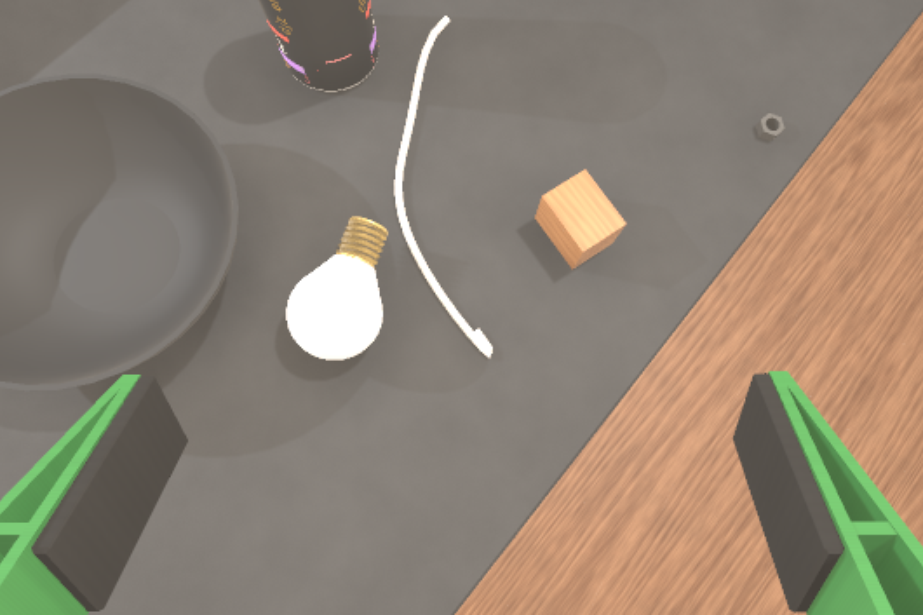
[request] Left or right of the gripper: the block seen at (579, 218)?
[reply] right
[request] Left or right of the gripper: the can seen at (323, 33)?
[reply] left
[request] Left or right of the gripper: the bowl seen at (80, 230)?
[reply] left
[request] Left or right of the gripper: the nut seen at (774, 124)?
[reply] right
